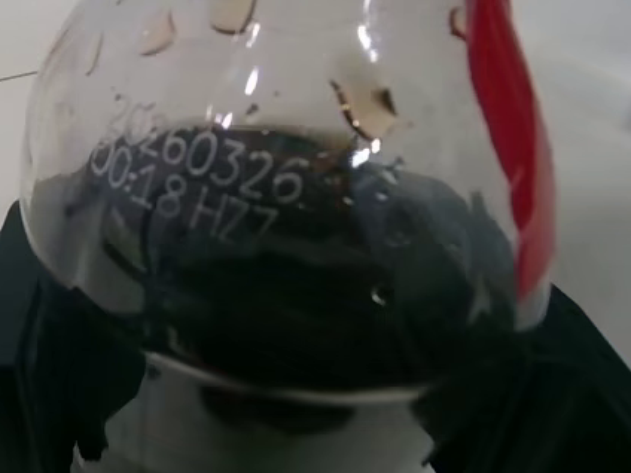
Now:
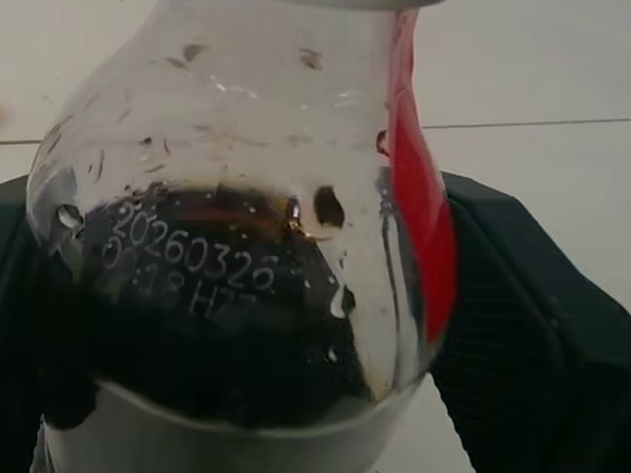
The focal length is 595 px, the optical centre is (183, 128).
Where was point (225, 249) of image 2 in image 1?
moved
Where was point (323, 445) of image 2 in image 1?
moved
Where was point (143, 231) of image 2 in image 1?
moved
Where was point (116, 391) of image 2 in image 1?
moved
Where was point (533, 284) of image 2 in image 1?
on the gripper
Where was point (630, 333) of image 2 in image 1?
on the gripper
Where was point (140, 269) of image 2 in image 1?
moved
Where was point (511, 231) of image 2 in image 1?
on the gripper
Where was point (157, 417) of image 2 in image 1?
moved
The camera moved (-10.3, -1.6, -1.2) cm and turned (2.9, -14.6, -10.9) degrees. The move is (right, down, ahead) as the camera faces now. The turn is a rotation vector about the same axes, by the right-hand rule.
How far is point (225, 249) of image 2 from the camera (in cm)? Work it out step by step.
Match in image 1: it moved, so can't triangulate
Estimated depth ≈ 6.8 cm
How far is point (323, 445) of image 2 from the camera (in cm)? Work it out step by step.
Match in image 1: it moved, so can't triangulate
Estimated depth ≈ 6.9 cm
